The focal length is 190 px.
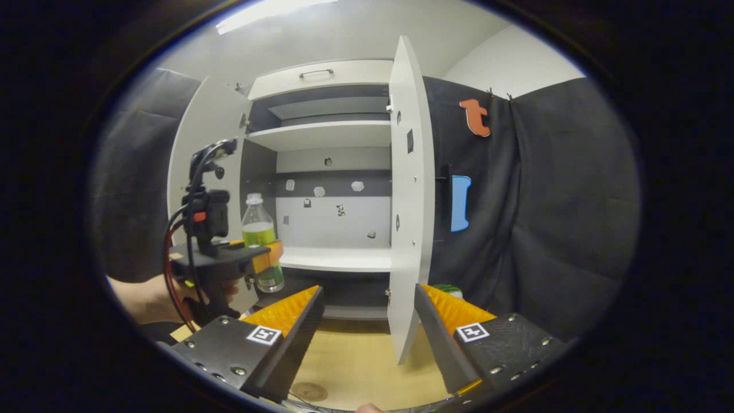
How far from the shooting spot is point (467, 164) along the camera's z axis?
82.5cm

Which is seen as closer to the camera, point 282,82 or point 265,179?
point 282,82

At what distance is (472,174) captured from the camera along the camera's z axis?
2.728 ft

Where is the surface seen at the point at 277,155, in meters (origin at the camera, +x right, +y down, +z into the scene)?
(-0.395, -0.278, 0.705)

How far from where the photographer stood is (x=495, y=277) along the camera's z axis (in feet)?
3.05

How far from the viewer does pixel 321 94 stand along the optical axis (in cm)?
50.8

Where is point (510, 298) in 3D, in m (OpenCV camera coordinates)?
(0.943, 0.658, 0.808)

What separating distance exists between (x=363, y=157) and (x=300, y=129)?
0.30 meters

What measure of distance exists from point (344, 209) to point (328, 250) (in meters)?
0.20

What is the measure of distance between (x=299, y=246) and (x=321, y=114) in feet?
2.13

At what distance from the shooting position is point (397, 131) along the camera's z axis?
14.84 inches

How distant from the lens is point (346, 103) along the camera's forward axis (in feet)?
1.97

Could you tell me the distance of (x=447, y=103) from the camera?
77.5 cm

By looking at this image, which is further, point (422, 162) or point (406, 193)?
point (406, 193)

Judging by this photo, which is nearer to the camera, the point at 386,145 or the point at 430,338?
the point at 430,338

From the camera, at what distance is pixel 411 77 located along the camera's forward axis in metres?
0.21

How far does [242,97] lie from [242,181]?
327 millimetres

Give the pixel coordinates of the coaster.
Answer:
(308, 392)
